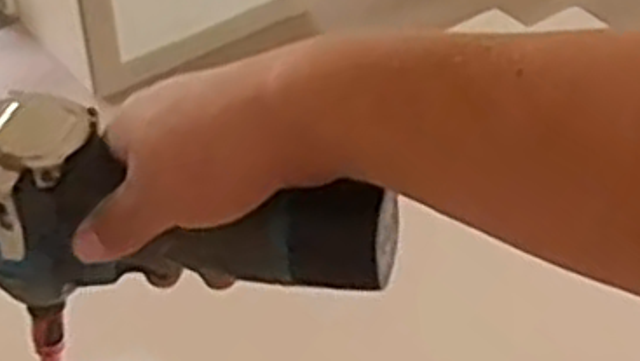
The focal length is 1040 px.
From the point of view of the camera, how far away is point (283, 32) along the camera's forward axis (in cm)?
249.5

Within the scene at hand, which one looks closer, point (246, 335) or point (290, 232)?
point (290, 232)

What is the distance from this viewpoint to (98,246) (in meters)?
0.488

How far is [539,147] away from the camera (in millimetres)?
374

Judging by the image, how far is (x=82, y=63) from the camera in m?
2.496

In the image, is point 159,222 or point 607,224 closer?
point 607,224

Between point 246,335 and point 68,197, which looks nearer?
point 68,197

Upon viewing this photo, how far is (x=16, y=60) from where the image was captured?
2587 mm

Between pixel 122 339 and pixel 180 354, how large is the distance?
0.118ft

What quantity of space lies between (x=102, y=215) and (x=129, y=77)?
6.738 ft

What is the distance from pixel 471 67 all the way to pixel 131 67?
2.158 meters

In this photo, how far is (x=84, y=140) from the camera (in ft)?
1.603

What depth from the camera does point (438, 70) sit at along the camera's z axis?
0.393 m

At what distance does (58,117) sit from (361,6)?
7.461ft

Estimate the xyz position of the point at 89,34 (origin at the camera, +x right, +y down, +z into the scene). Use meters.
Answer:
(-0.524, -0.339, 2.436)

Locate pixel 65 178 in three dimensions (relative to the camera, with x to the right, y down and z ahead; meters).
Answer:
(-0.112, -0.002, 0.479)

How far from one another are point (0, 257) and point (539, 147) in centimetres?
27.1

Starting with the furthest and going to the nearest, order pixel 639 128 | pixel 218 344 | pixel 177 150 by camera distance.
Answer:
pixel 218 344, pixel 177 150, pixel 639 128

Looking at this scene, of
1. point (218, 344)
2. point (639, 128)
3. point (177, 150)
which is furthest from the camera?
point (218, 344)

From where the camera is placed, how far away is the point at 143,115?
17.81 inches

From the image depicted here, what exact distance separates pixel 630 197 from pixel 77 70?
2279mm

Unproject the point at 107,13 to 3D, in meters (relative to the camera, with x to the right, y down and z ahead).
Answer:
(-0.482, -0.384, 2.416)

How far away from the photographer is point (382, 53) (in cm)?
40.3
